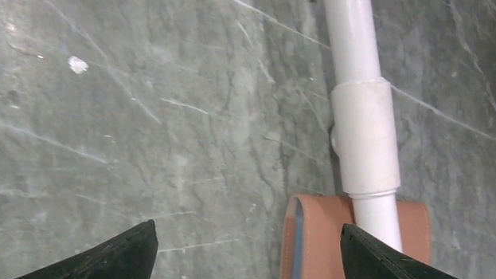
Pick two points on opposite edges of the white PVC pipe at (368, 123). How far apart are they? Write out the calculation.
True size ≈ 3.3 cm
Endpoints: (334, 128), (394, 121)
Apparent size = √((394 − 334)² + (128 − 121)²) = 60 px
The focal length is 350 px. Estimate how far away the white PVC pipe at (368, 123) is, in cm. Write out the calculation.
Distance = focal length × true size ÷ apparent size = 350 × 3.3 ÷ 60 = 19.2 cm
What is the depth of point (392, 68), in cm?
25.9
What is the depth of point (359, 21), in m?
0.187
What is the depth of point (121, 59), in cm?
20.7
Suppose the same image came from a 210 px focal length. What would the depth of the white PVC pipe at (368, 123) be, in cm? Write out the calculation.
Distance = focal length × true size ÷ apparent size = 210 × 3.3 ÷ 60 = 11.6 cm
